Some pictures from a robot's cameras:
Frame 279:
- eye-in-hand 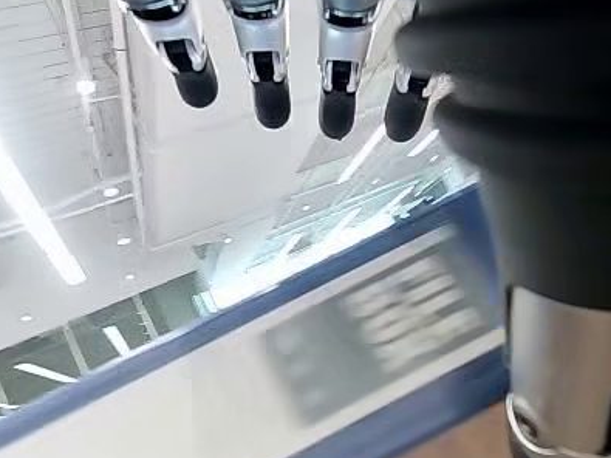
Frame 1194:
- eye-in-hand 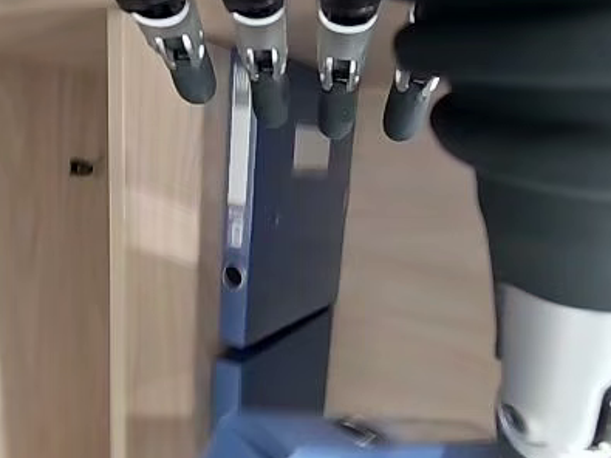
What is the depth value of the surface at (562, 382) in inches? 2.8 inches
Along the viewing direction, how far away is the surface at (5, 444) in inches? 28.0 inches
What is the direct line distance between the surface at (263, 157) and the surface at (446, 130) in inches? 16.0 inches
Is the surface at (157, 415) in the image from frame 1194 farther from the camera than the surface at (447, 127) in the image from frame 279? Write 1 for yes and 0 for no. 1
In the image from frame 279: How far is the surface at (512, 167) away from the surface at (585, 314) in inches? 0.9 inches
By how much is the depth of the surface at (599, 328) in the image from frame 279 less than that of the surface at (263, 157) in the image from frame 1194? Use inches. 15.9 inches
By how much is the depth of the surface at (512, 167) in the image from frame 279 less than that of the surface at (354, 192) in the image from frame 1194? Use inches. 24.0 inches
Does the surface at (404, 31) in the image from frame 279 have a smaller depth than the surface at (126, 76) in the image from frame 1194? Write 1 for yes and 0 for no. 1
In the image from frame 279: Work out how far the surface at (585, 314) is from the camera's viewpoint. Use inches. 2.5 inches
